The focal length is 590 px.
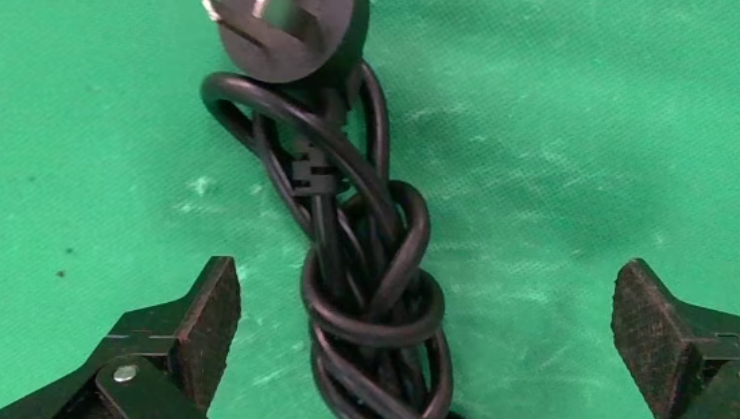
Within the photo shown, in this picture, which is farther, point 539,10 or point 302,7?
point 539,10

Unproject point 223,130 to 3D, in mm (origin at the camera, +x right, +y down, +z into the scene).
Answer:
(-44, -23, 178)

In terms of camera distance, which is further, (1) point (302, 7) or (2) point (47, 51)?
(2) point (47, 51)

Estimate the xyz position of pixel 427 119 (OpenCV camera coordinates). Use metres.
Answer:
(0.017, -0.027, 0.176)

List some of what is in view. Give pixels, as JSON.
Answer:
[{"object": "round pronged plug", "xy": [289, 3]}, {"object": "power cord", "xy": [372, 307]}]

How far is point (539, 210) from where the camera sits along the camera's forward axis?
0.180 metres

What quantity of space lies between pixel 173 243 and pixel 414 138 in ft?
0.267

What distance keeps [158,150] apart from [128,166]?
11 millimetres

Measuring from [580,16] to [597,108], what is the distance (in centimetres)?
2.7

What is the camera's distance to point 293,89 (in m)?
0.137

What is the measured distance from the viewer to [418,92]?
17.5cm

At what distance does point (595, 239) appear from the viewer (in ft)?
0.596

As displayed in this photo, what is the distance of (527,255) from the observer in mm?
183

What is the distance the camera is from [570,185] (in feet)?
0.588

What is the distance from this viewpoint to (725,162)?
0.581 ft

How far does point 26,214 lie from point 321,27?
11.8 cm

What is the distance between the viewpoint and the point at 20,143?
181mm
